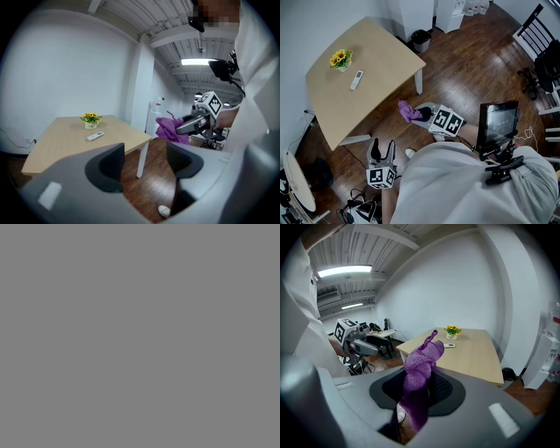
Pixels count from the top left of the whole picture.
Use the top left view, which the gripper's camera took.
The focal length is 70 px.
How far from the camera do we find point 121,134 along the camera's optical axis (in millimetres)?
641

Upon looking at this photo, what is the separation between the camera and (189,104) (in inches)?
154.02

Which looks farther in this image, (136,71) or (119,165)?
(136,71)

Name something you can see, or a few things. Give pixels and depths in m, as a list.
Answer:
- remote [95,137]: 0.461 m
- flowers [90,120]: 0.555 m

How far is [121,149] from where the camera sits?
9.6cm

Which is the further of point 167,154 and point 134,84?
point 134,84

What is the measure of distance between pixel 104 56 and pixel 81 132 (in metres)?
1.235

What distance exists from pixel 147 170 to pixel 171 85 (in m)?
3.066

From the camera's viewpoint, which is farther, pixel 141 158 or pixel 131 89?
pixel 131 89

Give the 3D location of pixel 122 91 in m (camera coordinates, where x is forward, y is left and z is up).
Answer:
(1.287, 0.374, 0.402)

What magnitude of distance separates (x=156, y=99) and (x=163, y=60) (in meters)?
1.572

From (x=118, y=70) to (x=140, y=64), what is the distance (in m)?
0.454

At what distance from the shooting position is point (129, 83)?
4.410ft

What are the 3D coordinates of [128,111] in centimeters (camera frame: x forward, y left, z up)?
(136.1, 25.5, -1.0)

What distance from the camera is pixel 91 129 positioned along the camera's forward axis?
0.580m

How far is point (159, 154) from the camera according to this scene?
130.5 cm

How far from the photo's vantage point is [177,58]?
163.1 centimetres

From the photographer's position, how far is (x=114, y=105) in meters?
1.227
